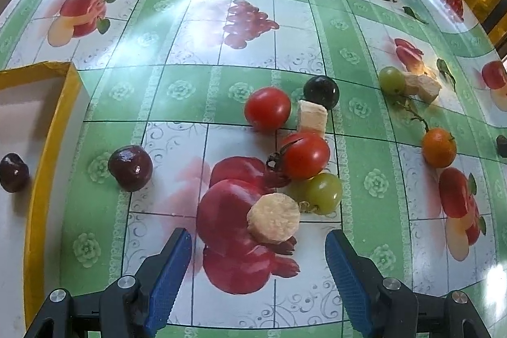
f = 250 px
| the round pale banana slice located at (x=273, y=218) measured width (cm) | 3 |
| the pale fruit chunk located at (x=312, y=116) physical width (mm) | 20 |
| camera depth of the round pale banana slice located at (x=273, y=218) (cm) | 15 |
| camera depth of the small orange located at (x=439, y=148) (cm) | 17 |
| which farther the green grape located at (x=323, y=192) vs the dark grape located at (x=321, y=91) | dark grape |
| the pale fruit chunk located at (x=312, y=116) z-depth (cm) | 16 |
